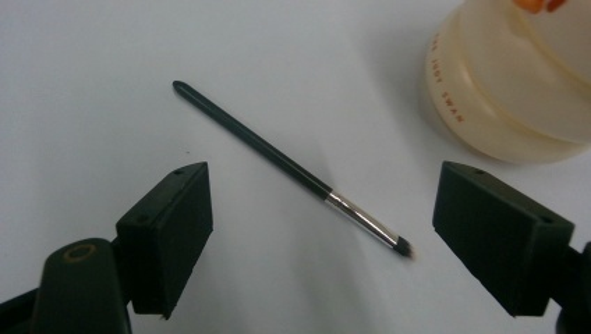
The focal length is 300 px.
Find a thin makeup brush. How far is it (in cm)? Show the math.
Location: (293, 170)
Edge pixels: (172, 83), (412, 254)
Span in the image = √((412 − 172)² + (254 − 83)²) = 295 px
True span ≈ 15.4 cm
Distance = focal length × true span / span in the image = 300 × 15.4 / 295 = 15.7 cm
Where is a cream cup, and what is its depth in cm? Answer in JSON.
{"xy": [515, 89], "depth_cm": 12.5}
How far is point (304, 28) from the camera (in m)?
0.185
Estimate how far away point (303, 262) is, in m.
0.148
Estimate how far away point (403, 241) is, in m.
0.152
